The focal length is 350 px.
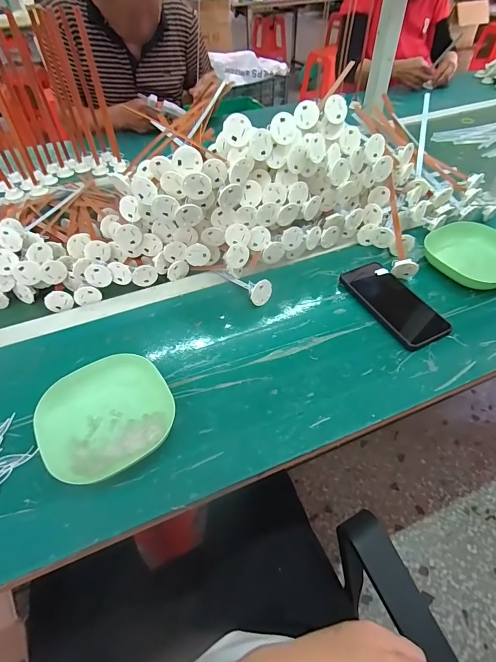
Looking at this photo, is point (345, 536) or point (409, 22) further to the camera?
point (409, 22)

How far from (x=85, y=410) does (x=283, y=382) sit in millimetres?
243

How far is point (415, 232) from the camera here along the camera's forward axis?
0.654 m

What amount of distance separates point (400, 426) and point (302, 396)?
0.905m

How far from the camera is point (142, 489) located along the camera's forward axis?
14.50 inches

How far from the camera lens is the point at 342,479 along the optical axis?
109.6 cm

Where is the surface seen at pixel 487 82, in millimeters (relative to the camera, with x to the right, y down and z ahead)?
(907, -940, 1353)

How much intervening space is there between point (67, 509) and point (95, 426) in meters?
0.090

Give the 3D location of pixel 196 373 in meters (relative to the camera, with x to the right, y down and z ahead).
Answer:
(-0.067, 0.056, 0.462)

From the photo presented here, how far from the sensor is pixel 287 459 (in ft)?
1.269

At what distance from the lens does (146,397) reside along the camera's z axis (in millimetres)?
432

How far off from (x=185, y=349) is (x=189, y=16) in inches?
46.16

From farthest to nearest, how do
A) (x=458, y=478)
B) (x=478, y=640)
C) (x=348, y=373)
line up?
(x=458, y=478), (x=478, y=640), (x=348, y=373)

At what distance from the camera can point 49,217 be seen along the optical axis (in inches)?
26.18

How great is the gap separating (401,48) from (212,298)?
156.9 centimetres

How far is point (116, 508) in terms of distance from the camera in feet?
1.167

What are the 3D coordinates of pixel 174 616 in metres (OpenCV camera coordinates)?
(-0.097, 0.375, 0.461)

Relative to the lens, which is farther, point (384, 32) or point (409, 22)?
point (409, 22)

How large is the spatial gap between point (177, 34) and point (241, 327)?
1095 mm

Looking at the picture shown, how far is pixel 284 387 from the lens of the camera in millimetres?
444

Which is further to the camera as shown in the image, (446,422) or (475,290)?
(446,422)

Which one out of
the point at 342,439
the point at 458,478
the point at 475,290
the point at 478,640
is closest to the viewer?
the point at 342,439

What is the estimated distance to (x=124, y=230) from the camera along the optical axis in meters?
0.533
